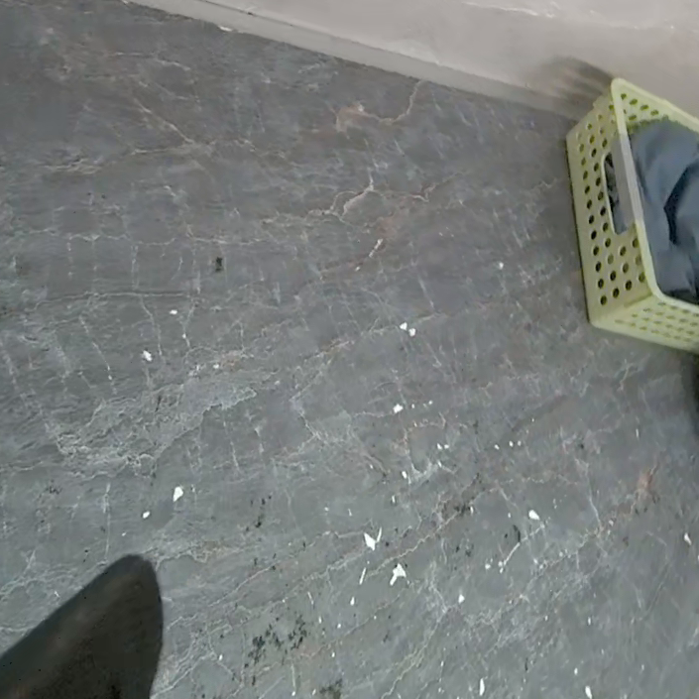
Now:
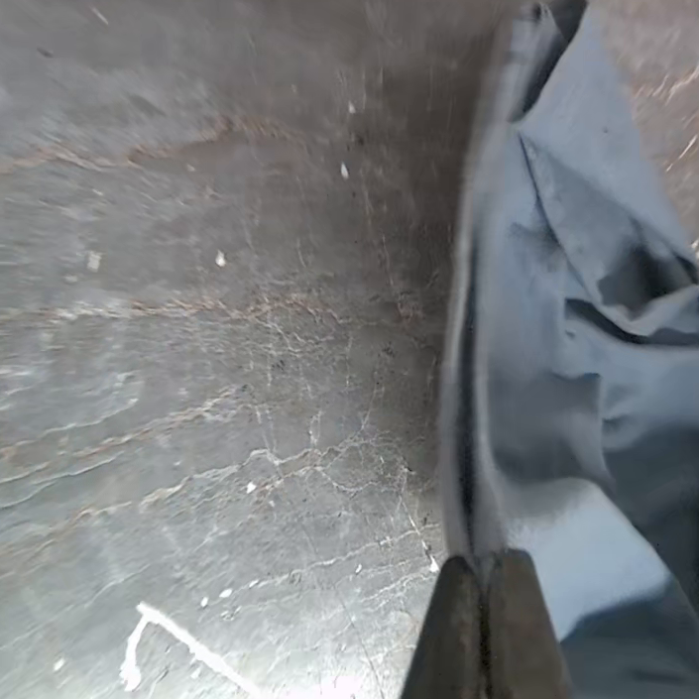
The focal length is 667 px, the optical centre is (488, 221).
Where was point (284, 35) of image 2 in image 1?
out of view
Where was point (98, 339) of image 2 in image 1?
out of view
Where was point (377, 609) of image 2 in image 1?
out of view
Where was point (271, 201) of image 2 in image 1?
out of view
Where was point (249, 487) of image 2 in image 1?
out of view
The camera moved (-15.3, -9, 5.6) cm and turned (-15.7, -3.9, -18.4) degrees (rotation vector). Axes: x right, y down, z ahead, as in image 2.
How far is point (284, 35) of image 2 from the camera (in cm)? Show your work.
Same point in image 1: out of view, so can't triangulate
Depth ≈ 25.7 cm
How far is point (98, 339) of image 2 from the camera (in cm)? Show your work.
Same point in image 1: out of view, so can't triangulate
Depth ≈ 21.8 cm
